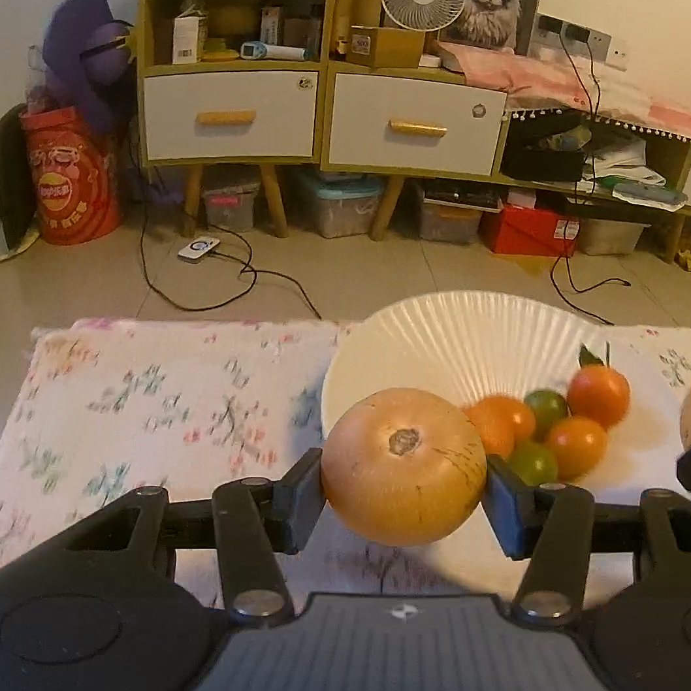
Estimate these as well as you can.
Which direction of camera yaw, right or left, would bring the white fluted plate located at (459, 346) closer to the middle of the image? right
After a pan to centre the white fluted plate located at (459, 346) that stops halfway, on which side of centre does the white fluted plate located at (459, 346) remain, right or left? right
